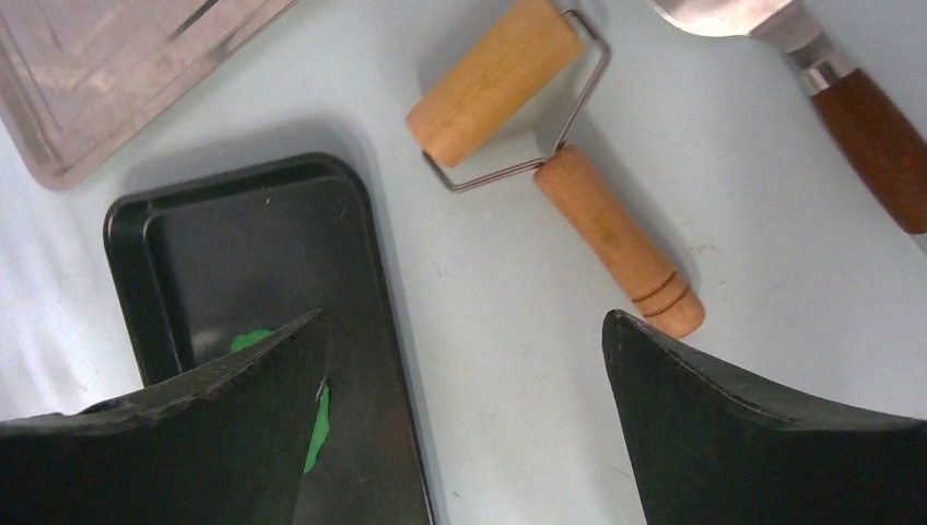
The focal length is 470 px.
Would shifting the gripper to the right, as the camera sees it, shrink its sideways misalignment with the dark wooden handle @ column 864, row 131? yes
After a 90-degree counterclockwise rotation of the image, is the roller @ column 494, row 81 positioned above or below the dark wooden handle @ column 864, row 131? below
